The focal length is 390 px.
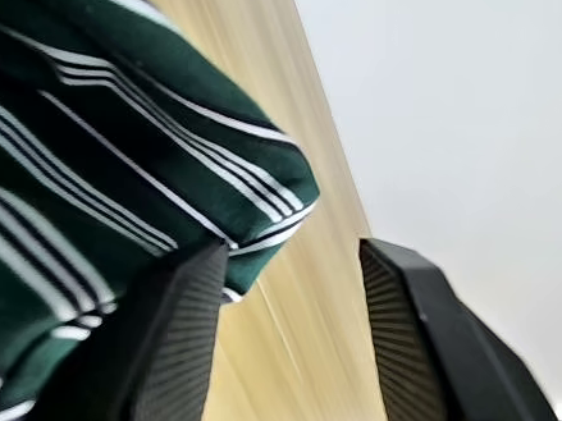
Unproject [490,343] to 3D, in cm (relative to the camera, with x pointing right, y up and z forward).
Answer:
(3.3, -2.1, 6.3)

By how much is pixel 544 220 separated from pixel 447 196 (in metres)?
0.12

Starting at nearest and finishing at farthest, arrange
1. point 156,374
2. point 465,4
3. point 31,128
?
point 156,374 → point 31,128 → point 465,4

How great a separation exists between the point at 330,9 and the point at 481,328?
485mm

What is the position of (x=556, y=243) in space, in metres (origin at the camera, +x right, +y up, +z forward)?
(0.371, -0.046, 0.554)

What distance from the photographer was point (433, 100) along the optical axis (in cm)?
49.9

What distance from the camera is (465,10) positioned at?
44.6 centimetres

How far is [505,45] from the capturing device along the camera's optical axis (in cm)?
45.5

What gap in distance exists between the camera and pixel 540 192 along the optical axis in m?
0.53

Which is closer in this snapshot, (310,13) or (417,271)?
(417,271)

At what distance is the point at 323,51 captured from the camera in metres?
0.50

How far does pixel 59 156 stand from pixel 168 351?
0.09m

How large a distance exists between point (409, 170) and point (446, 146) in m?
0.05

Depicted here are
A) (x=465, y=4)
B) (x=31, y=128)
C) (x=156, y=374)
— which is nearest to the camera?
(x=156, y=374)

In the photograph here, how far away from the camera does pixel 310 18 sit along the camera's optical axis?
486 mm

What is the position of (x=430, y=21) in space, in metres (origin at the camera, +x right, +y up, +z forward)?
(0.167, 0.212, 0.458)

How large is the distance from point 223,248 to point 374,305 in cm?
3.5

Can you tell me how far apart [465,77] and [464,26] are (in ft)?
0.18

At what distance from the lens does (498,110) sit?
49.1 centimetres

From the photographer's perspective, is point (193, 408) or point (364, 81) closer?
point (193, 408)

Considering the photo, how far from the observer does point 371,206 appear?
588 millimetres

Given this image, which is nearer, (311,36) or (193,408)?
(193,408)

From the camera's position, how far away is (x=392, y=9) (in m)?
0.46
